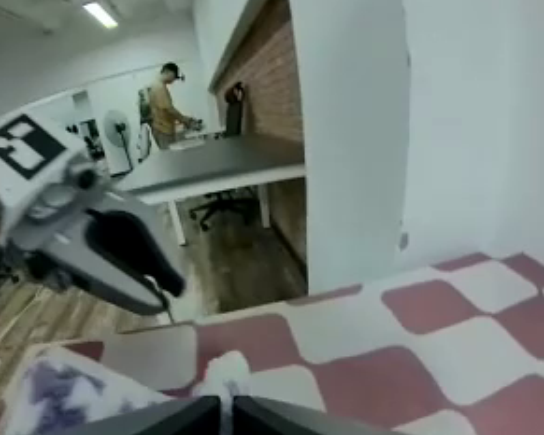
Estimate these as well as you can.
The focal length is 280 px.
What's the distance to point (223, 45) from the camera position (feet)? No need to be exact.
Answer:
7
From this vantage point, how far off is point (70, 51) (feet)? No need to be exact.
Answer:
12
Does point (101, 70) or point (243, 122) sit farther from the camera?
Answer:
point (101, 70)
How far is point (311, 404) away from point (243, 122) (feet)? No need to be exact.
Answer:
8
